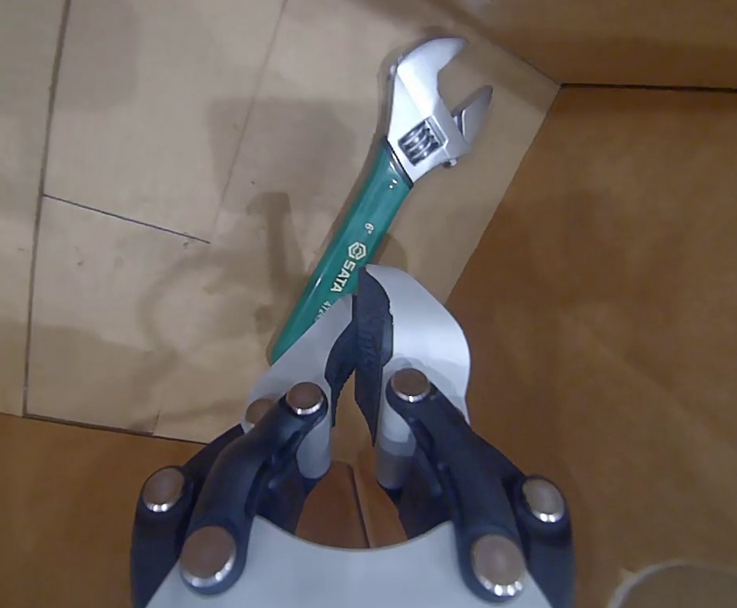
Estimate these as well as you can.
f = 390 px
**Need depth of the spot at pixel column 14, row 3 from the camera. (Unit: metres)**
0.102 m

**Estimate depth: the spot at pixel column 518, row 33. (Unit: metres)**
0.126 m

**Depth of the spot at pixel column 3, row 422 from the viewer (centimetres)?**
16.1 cm

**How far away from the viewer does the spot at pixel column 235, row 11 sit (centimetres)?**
11.6 cm

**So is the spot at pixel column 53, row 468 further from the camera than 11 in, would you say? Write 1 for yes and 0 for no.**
0

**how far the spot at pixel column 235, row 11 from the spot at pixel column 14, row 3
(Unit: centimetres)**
6.6 cm

